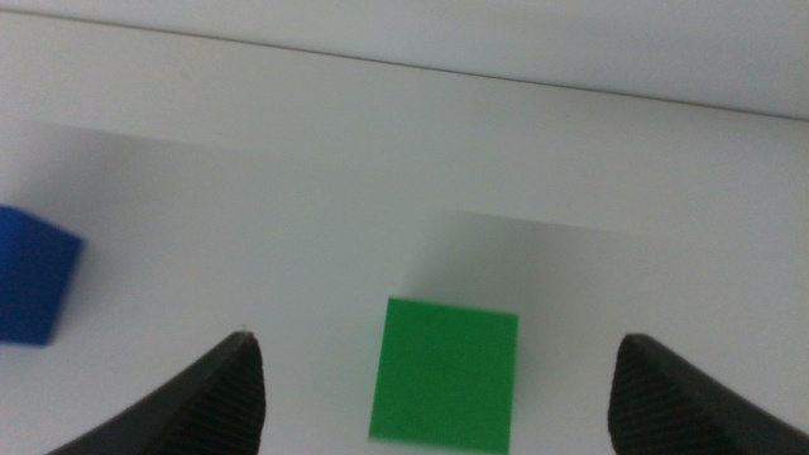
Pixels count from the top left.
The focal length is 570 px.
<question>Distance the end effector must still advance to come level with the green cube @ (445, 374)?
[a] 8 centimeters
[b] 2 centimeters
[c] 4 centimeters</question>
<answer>a</answer>
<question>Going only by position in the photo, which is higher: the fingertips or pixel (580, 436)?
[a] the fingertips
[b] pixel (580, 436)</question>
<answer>a</answer>
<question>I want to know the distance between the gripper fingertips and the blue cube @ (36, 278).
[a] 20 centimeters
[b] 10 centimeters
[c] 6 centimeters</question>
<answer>a</answer>
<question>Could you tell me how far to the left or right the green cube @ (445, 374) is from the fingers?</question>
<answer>right 1 centimeter</answer>
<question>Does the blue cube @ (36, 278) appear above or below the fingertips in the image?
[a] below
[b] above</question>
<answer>b</answer>
